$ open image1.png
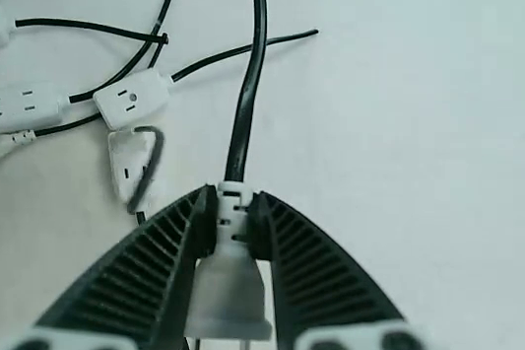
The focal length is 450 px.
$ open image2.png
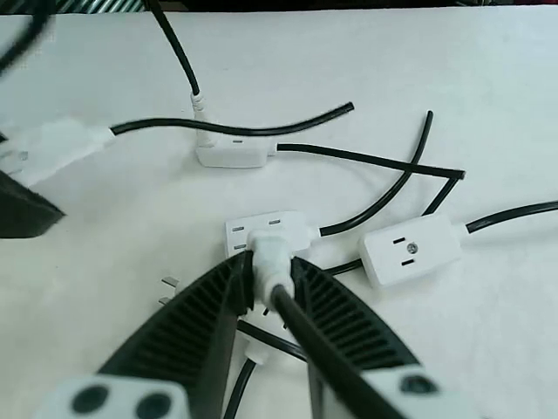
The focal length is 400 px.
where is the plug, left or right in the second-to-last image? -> left
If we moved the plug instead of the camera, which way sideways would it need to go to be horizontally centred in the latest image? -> left
